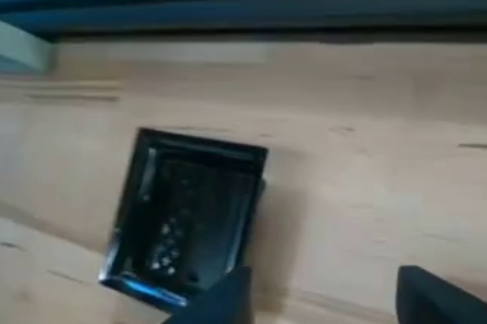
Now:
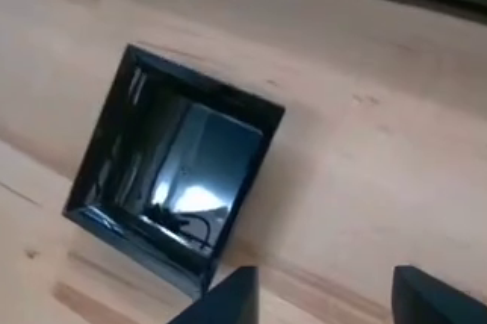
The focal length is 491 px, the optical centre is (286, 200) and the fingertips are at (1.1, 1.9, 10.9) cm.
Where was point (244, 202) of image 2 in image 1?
[250, 237]
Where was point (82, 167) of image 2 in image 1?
[110, 239]
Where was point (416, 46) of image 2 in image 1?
[382, 75]
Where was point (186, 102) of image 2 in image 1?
[193, 165]
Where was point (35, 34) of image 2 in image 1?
[71, 141]
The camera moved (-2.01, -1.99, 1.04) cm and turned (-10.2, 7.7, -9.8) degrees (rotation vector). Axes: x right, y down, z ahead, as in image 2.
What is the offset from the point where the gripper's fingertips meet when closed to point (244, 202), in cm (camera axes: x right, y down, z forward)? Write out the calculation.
In image 1: (250, 237)
Lens distortion: small
Without the rotation = (250, 237) rotated by (10.2, -7.7, 9.8) degrees = (184, 137)
Parallax in y = 137 - 202 = -65 px
Pixels from centre = 137 - 200 = -63 px
Depth = (focal length · move down - pixels from centre · move ahead) / parallax = (491 · (-1.99) - (-63) · 1.04) / (-65) = (-977.09 - (-65.52)) / (-65) = -911.57 / (-65) = 14.0 cm
Right of the camera = (x - centre x) · depth / focal length = (244 - 286) · 14.0 / 491 = -1.2 cm
Down from the camera = (y - centre y) · depth / focal length = (202 - 200) · 14.0 / 491 = 0.1 cm
From the fingertips = (right, down, depth) - fingertips = (-1.2, 0.1, 14.0) - (1.1, 1.9, 10.9) = (-2.3, -1.8, 3.1) cm
If I closed now, would that point be between the fingertips? no
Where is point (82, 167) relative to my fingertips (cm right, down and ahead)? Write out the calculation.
In image 1: (110, 239)
Lens distortion: small
Without the rotation = (110, 239) rotated by (10.2, -7.7, 9.8) degrees = (33, 113)
Parallax in y = 113 - 167 = -54 px
Pixels from centre = 113 - 200 = -87 px
Depth = (focal length · move down - pixels from centre · move ahead) / parallax = (491 · (-1.99) - (-87) · 1.04) / (-54) = (-977.09 - (-90.48)) / (-54) = -886.61 / (-54) = 16.4 cm
Right of the camera = (x - centre x) · depth / focal length = (82 - 286) · 16.4 / 491 = -6.8 cm
Down from the camera = (y - centre y) · depth / focal length = (167 - 200) · 16.4 / 491 = -1.1 cm
From the fingertips = (right, down, depth) - fingertips = (-6.8, -1.1, 16.4) - (1.1, 1.9, 10.9) = (-7.9, -3.0, 5.5) cm
If I closed now, would that point be between the fingertips? no
